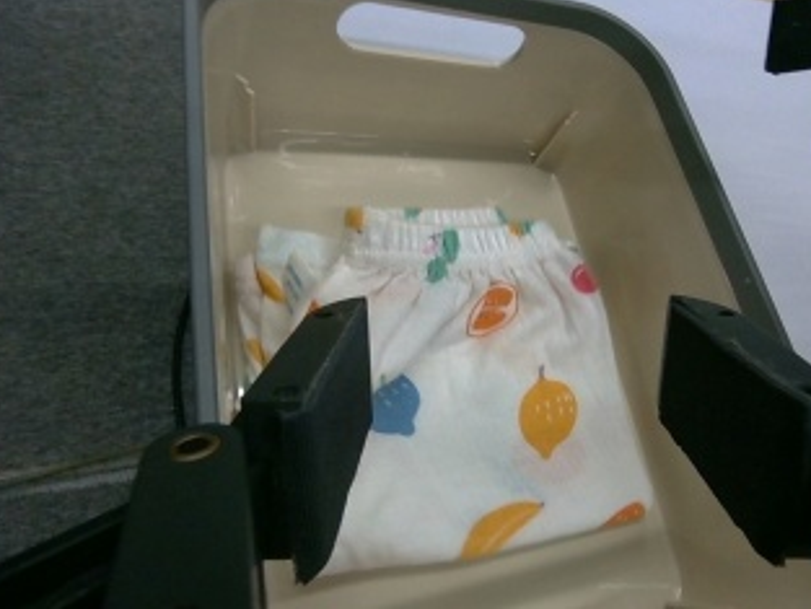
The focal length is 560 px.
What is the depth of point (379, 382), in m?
0.216
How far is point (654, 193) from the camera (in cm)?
25.3
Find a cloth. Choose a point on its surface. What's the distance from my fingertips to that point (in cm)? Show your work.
Where the fingertips would meet: pixel (519, 335), depth ≈ 11.4 cm
Cloth: pixel (467, 402), depth ≈ 23.2 cm
Ahead = object depth - fingertip depth = 23.2 - 11.4 = 11.8 cm
Right of the fingertips ≈ -1.1 cm
Down from the fingertips ≈ 3.6 cm
Straight-line distance = √(ahead² + right² + down²) = √(11.8² + (-1.1)² + 3.6²) = 12.4 cm
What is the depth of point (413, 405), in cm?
22.2
